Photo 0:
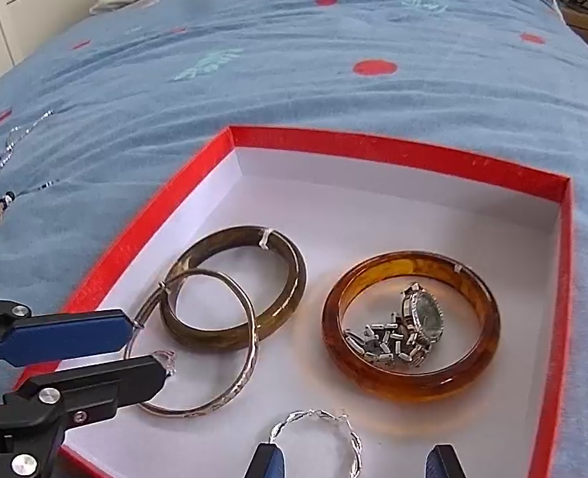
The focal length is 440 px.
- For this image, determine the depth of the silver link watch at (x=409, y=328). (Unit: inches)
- Around 6.7 inches
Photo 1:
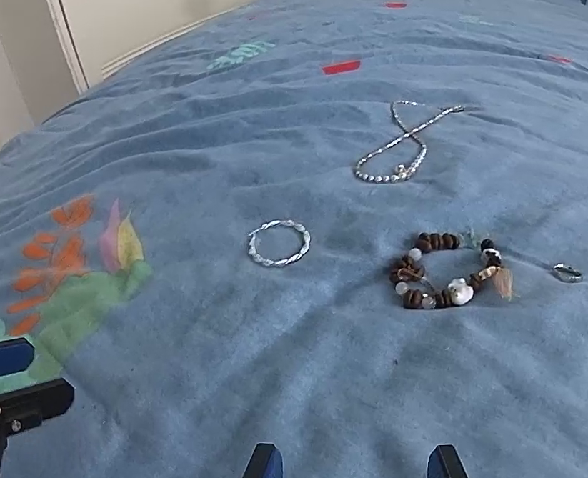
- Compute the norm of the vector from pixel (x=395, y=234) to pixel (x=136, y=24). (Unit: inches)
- Around 46.2 inches
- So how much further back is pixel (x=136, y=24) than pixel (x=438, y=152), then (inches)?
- Around 30.6 inches
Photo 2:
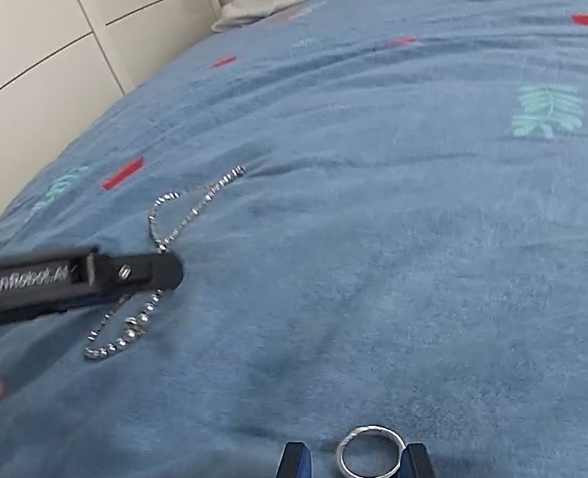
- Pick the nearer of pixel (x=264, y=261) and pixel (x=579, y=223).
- Pixel (x=579, y=223)
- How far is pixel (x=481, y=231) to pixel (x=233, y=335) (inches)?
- Around 4.3 inches
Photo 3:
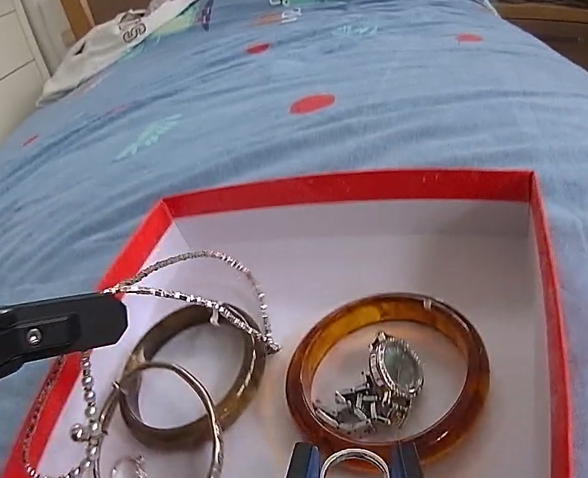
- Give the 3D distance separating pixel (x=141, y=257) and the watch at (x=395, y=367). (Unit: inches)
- Around 6.1 inches
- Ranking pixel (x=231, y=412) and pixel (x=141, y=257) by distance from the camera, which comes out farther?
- Pixel (x=141, y=257)
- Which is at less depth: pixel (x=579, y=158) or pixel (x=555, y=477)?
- Pixel (x=555, y=477)
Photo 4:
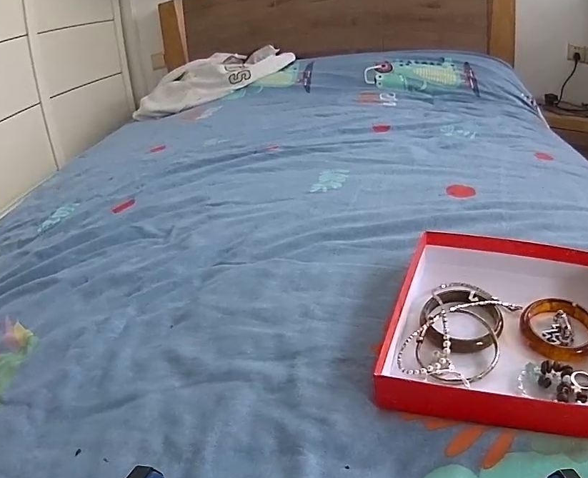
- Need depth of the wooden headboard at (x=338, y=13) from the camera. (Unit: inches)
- Around 68.6 inches
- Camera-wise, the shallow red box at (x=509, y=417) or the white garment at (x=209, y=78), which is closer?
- The shallow red box
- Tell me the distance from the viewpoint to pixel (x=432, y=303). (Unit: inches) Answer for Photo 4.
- Around 15.1 inches
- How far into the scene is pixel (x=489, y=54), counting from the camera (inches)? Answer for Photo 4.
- Around 64.7 inches
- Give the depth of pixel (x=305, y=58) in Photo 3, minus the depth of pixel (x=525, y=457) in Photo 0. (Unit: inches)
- 18.4 inches
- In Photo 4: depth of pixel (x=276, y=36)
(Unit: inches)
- Around 72.6 inches
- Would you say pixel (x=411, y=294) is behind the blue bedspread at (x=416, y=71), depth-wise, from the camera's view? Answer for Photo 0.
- No
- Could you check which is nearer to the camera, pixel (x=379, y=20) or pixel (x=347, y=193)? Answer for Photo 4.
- Pixel (x=347, y=193)
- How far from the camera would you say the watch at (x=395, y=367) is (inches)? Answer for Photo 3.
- Around 5.7 inches
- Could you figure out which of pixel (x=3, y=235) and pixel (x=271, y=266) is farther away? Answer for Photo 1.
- Pixel (x=3, y=235)
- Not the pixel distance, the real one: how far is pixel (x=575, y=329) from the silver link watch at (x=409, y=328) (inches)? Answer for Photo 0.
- Around 3.1 inches
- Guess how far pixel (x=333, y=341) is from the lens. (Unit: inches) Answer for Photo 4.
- Around 14.2 inches
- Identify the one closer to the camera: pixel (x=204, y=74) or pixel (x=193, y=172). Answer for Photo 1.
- Pixel (x=193, y=172)
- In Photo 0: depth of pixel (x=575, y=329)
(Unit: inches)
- Around 6.4 inches
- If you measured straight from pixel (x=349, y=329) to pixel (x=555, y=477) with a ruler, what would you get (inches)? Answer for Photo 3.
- Around 4.1 inches
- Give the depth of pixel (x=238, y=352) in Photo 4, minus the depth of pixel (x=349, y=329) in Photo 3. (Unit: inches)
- 7.5 inches
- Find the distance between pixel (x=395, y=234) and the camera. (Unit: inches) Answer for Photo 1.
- Around 10.9 inches
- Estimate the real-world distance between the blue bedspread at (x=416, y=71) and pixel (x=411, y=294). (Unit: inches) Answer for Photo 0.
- Around 12.0 inches
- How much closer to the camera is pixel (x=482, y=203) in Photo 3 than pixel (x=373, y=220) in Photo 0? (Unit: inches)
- 1.9 inches
